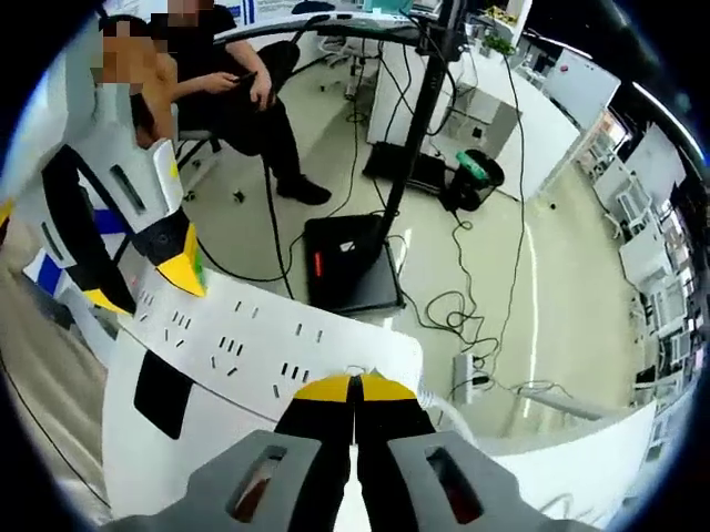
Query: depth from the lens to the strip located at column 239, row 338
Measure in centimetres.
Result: around 12.0 cm
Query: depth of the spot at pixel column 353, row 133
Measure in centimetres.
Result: around 145.1 cm
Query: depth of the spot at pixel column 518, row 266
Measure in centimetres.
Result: around 109.3 cm
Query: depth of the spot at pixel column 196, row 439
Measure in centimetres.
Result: around 9.6 cm
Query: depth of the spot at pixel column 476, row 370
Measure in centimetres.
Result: around 82.0 cm
